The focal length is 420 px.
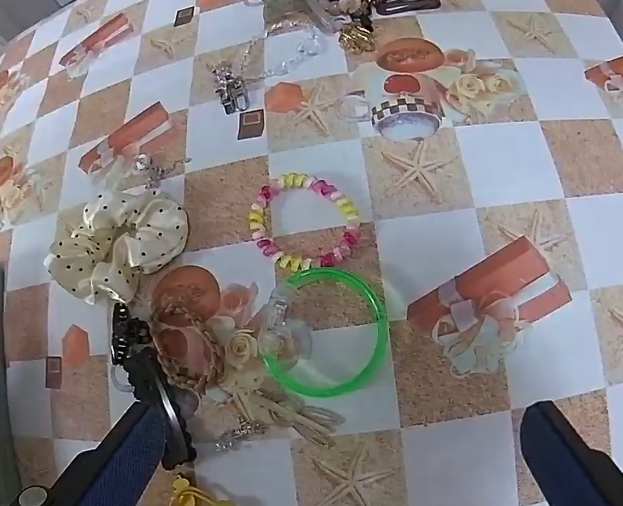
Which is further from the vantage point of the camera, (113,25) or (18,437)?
(113,25)

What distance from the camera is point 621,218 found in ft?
0.778

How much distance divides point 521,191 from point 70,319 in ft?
1.132

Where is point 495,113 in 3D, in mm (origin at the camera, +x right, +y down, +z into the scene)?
(132, -105, 278)

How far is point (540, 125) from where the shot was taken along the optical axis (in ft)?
0.883

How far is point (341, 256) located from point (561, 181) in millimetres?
162

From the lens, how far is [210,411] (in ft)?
0.828

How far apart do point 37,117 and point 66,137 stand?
76 millimetres

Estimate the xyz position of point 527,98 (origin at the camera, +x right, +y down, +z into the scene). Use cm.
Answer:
(16.1, -12.1, 27.8)

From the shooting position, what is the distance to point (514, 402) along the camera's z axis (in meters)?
0.219

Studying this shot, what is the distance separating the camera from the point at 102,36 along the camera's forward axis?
0.395m

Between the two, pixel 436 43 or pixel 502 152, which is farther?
pixel 436 43

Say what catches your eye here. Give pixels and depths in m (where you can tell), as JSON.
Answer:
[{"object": "cream dotted scrunchie", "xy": [119, 236], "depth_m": 0.278}, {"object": "silver chain", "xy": [231, 89]}, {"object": "black hair clip", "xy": [160, 394], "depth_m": 0.256}, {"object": "green bangle", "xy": [328, 330]}, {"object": "pink-yellow bead bracelet", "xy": [308, 223]}]

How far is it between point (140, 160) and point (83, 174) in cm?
6.9

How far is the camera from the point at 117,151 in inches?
13.18

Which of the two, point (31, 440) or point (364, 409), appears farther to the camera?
point (31, 440)

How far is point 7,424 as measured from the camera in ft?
0.904

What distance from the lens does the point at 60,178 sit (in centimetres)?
34.2
